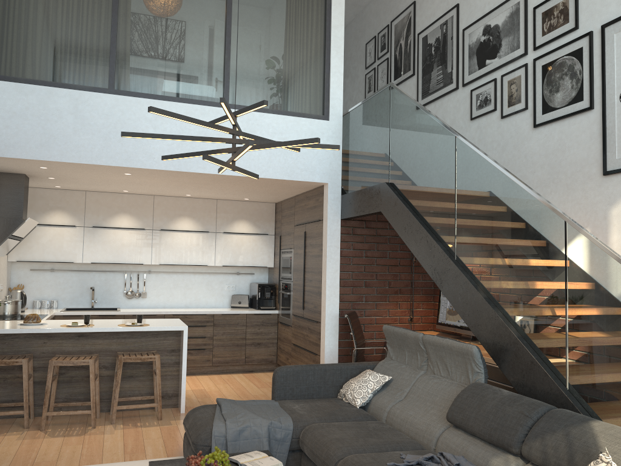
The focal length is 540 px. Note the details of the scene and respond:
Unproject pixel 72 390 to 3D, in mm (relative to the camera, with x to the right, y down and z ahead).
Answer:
(-2294, 1517, 5183)

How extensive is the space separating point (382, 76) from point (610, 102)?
4088mm

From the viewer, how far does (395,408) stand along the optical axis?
152 inches

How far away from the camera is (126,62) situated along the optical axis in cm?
534

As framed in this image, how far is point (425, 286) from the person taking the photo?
6312mm

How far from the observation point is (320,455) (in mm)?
3242

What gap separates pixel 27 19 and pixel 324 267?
12.5 ft

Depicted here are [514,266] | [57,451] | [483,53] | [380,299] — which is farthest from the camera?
[380,299]

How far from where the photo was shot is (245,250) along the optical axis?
25.3 ft

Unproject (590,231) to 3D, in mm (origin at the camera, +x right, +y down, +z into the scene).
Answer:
(2221, -12, 4269)

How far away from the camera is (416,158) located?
460 centimetres

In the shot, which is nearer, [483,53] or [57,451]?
[57,451]

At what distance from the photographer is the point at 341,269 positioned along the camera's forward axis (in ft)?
19.6

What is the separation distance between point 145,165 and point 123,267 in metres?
2.61

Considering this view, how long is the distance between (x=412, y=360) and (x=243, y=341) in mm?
3610

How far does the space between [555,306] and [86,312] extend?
5.58 metres

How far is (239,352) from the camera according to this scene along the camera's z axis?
7347mm

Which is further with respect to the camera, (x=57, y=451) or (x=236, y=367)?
(x=236, y=367)

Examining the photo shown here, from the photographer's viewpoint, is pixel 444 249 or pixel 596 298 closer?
pixel 596 298

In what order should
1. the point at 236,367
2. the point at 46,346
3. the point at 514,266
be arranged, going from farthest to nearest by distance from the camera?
1. the point at 236,367
2. the point at 46,346
3. the point at 514,266

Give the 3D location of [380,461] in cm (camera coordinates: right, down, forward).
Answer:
(38, 124, 293)

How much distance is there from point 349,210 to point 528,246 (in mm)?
2673

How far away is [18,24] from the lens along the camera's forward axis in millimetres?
5034
